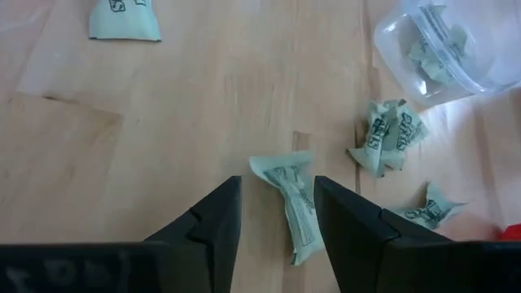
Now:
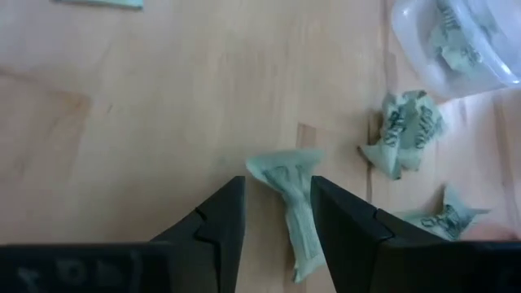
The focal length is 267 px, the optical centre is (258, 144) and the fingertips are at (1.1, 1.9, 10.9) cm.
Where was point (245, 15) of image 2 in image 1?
[244, 40]
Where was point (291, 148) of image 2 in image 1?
[287, 152]
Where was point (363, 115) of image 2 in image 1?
[350, 121]
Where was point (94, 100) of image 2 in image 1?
[124, 116]
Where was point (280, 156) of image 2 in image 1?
[278, 159]
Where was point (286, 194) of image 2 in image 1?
[284, 190]
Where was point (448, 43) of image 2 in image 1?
[427, 56]
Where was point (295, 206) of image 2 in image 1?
[292, 200]
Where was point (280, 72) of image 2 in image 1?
[275, 87]
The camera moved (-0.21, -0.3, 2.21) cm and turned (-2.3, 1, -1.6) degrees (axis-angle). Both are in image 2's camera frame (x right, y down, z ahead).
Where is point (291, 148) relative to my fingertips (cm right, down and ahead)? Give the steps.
Match in image 1: (287, 152)
Lens distortion: small
With the camera's turn undone = (287, 152) rotated by (2.3, -1, 1.6) degrees = (282, 142)
Shift in x = 282 - 291 = -9 px, too small to triangulate
Depth by eye ≈ 12.7 cm
Right of the camera = (x - centre x) · depth / focal length = (291 - 258) · 12.7 / 267 = 1.6 cm
Down from the camera = (y - centre y) · depth / focal length = (148 - 144) · 12.7 / 267 = 0.2 cm
From the fingertips = (right, down, depth) - fingertips = (1.6, 0.2, 12.7) - (1.1, 1.9, 10.9) = (0.5, -1.7, 1.8) cm
Between the fingers? no
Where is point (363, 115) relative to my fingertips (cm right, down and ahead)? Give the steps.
Match in image 1: (350, 121)
Lens distortion: small
With the camera's turn undone = (350, 121) rotated by (2.3, -1, 1.6) degrees = (346, 113)
Shift in x = 346 - 363 = -17 px
Pixels from centre = 346 - 258 = 88 px
Depth = (focal length · move right - pixels from centre · move ahead) / shift = (267 · (-0.21) - 88 · 2.21) / (-17) = (-56.07 - 194.48) / (-17) = -250.55 / (-17) = 14.7 cm
Right of the camera = (x - centre x) · depth / focal length = (363 - 258) · 14.7 / 267 = 5.8 cm
Down from the camera = (y - centre y) · depth / focal length = (115 - 144) · 14.7 / 267 = -1.6 cm
From the fingertips = (right, down, depth) - fingertips = (5.8, -1.6, 14.7) - (1.1, 1.9, 10.9) = (4.7, -3.5, 3.8) cm
Between the fingers? no
